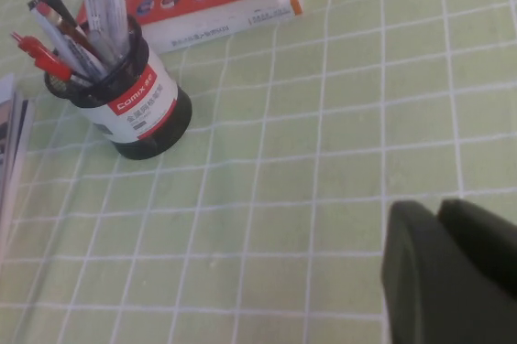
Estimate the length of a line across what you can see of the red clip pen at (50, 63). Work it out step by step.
True size ≈ 6.6 cm
Edge pixels: (12, 33), (77, 84)
Size in the image = √((77 − 12)² + (84 − 33)²) = 83 px
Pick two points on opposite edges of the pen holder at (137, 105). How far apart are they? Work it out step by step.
True size ≈ 7.5 cm
Edge pixels: (91, 121), (165, 70)
Size in the image = √((165 − 91)² + (121 − 70)²) = 90 px
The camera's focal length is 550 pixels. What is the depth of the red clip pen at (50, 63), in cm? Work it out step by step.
Distance = focal length × true size ÷ size in the image = 550 × 6.6 ÷ 83 = 43.7 cm
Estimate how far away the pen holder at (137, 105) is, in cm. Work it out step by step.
Distance = focal length × true size ÷ size in the image = 550 × 7.5 ÷ 90 = 45.8 cm
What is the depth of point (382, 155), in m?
0.393
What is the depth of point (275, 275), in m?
0.376
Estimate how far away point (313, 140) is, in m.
0.427
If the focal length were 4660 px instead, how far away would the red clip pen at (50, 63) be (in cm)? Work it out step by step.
Distance = focal length × true size ÷ size in the image = 4660 × 6.6 ÷ 83 = 370.6 cm
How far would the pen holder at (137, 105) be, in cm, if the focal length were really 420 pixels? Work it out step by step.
Distance = focal length × true size ÷ size in the image = 420 × 7.5 ÷ 90 = 35.0 cm
